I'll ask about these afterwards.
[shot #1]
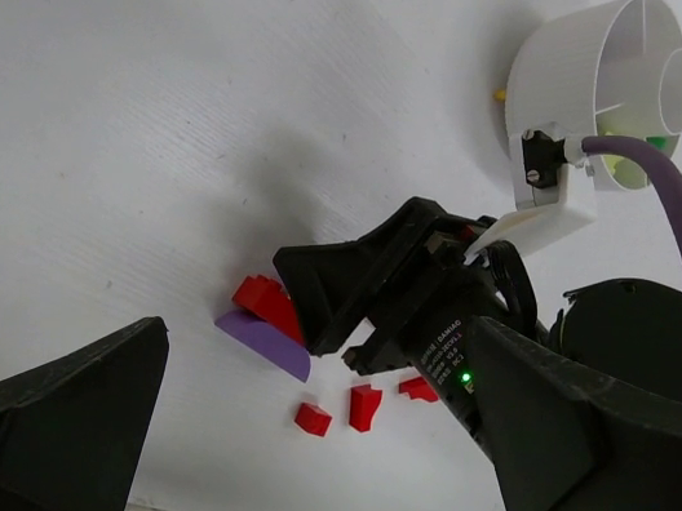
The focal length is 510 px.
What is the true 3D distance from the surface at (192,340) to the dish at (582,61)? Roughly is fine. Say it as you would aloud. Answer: three hundred thirty-one millimetres
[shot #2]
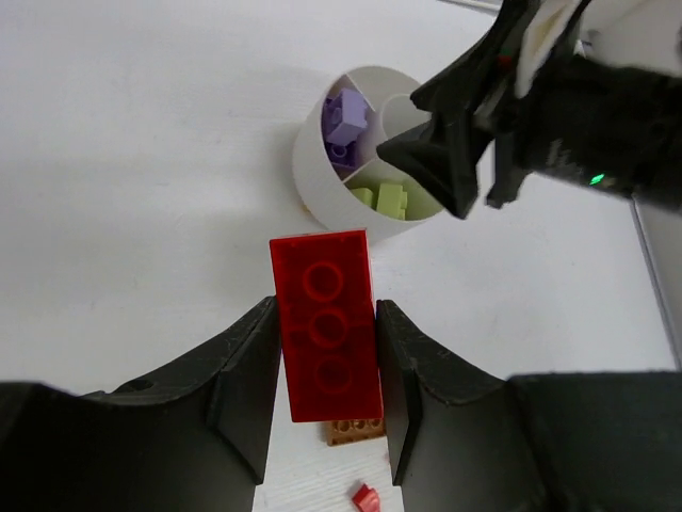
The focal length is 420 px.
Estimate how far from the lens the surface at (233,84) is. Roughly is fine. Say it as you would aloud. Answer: four hundred eleven millimetres
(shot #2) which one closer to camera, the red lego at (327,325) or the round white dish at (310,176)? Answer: the red lego
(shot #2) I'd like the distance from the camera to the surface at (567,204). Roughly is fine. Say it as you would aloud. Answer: six hundred four millimetres
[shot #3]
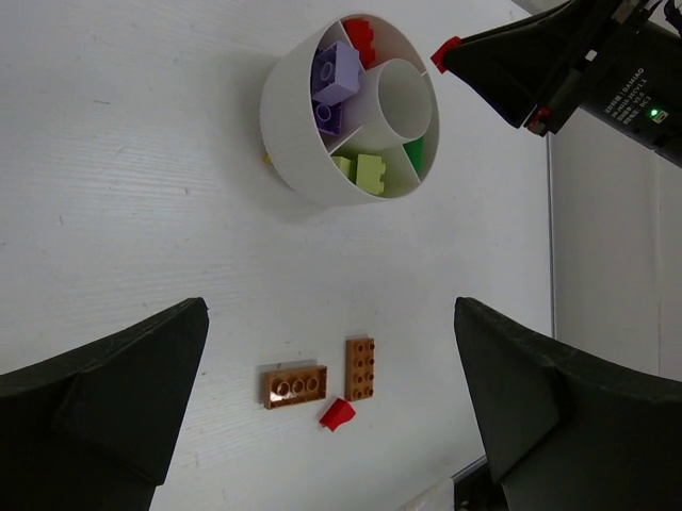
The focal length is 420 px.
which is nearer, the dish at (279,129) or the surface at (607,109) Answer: the surface at (607,109)
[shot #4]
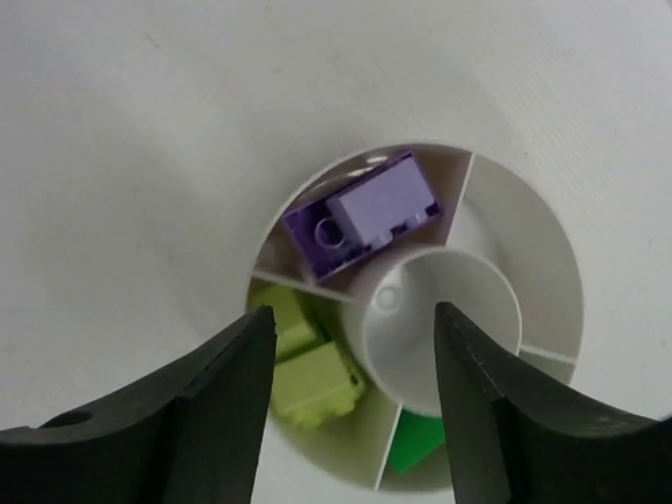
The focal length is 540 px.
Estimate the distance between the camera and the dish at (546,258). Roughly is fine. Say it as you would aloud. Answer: two hundred forty-one millimetres
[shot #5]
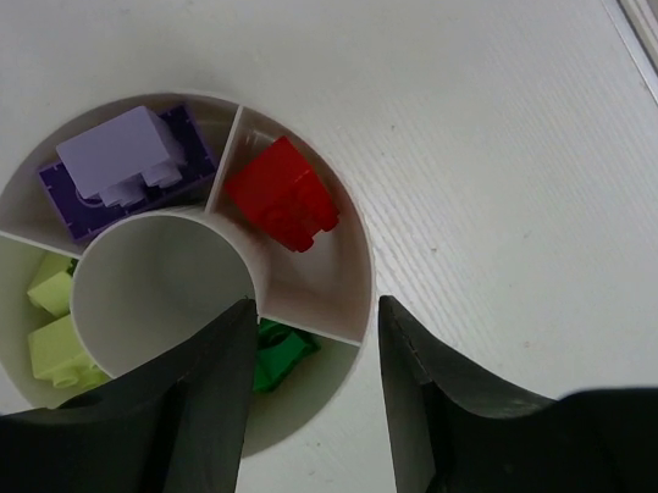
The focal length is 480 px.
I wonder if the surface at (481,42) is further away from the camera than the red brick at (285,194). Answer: yep
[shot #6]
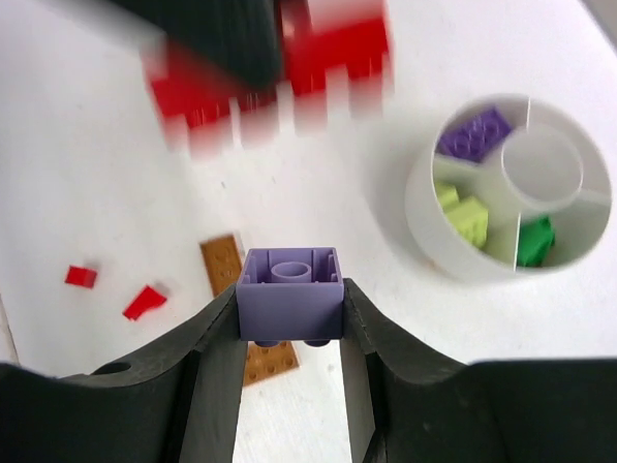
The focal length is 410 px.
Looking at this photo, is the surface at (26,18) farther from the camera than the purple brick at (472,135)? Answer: yep
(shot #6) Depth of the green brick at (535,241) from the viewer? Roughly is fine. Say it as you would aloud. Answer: two hundred ninety-nine millimetres
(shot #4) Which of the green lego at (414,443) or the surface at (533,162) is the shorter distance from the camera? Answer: the green lego at (414,443)
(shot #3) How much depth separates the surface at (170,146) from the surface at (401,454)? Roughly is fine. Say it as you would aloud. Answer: one hundred seventy-one millimetres
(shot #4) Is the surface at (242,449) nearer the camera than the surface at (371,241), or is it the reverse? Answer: the surface at (242,449)
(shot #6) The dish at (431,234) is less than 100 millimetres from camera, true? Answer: nope
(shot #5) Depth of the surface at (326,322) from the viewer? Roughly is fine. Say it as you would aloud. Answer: two hundred one millimetres
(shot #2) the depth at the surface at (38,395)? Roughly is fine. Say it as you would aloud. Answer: thirty-five millimetres
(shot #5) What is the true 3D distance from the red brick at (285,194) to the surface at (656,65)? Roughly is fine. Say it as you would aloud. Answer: two hundred fifty-eight millimetres
